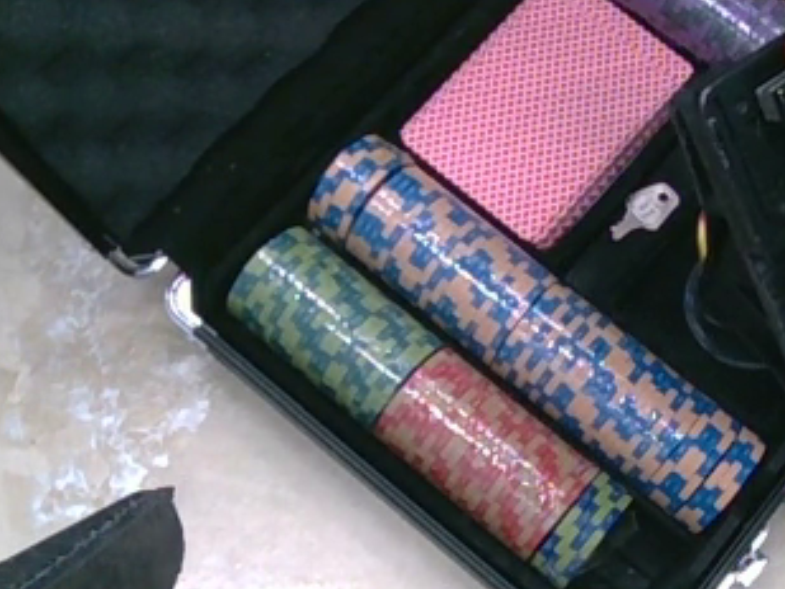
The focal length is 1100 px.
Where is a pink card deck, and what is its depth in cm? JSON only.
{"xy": [547, 107], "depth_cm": 40.9}
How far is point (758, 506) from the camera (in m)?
0.362
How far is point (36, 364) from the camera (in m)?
0.397
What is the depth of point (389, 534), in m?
0.389
